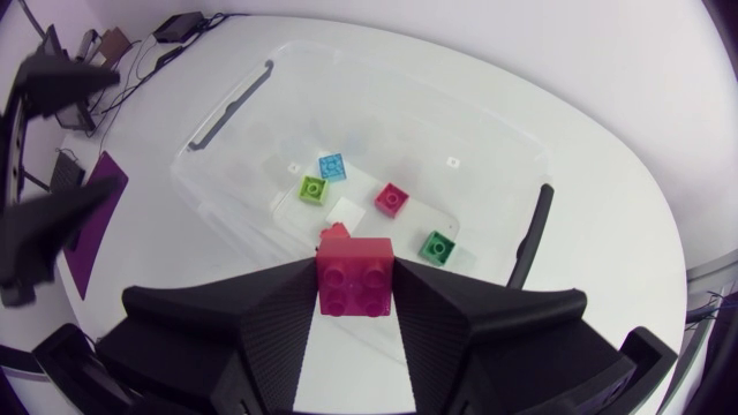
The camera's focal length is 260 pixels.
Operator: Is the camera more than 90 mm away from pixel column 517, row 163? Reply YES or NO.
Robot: YES.
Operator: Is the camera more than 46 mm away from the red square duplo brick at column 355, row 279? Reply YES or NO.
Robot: YES.
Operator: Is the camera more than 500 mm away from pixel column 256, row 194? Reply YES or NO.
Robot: NO.
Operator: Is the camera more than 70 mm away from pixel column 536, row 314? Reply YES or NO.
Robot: NO.
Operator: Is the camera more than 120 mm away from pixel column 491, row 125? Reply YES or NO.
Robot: YES.
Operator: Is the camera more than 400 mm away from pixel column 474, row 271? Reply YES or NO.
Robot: NO.
